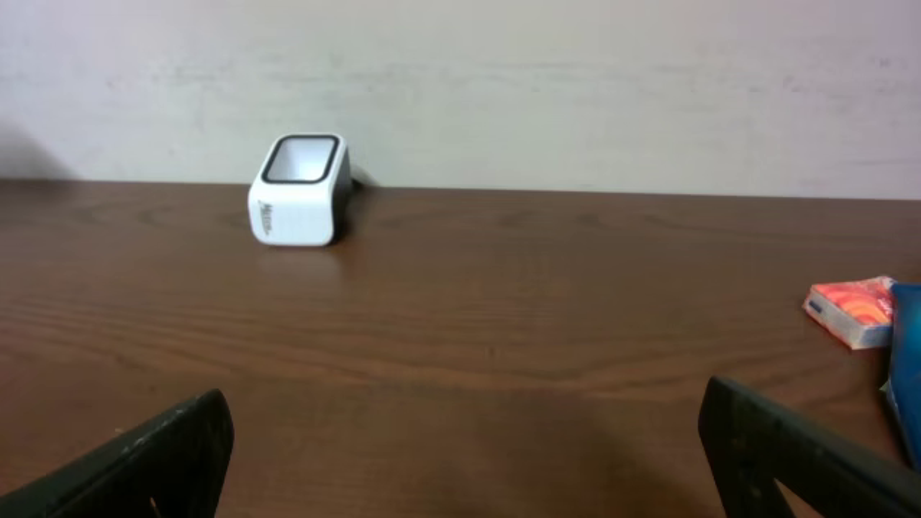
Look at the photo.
**Question:** L/R offset to the blue packet from the tips? No need to be exact. Use a full sentence.
**Answer:** Laterally, the blue packet lies away from the gripper tips by 29 cm to the right.

**Question:** How far should the end effector advance along its axis to be level with the blue packet? No need to be exact. Use a full sentence.
**Answer:** Along where the gripper points, the separation between its tips and the blue packet is 18 cm.

